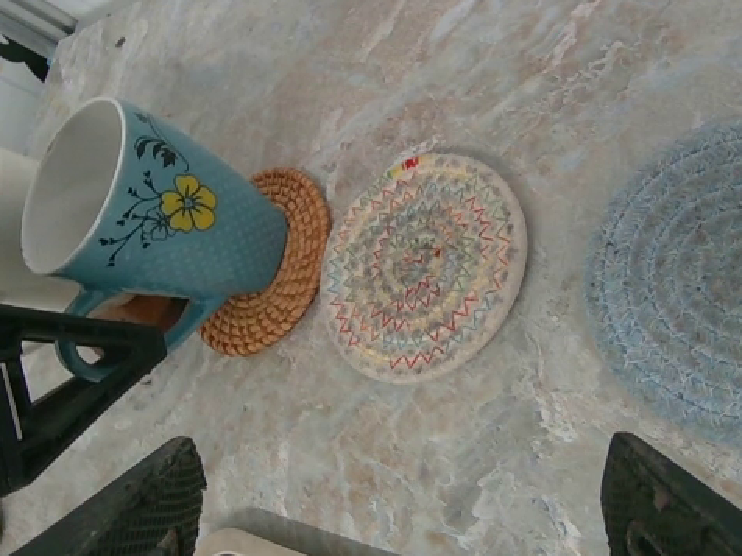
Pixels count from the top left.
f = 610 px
Is the gripper to the right or left of the woven orange coaster seen at (303,237) in the image? right
The camera is staying still. Which way should the teal cup move so it's centred from side to side in the photo? right
To put the teal cup where the multicoloured coaster seen at (423,263) is, should it go right or left in the photo? right
If the gripper were moved 400 mm forward, would its fingertips pass beyond the teal cup? Reply YES or NO. YES
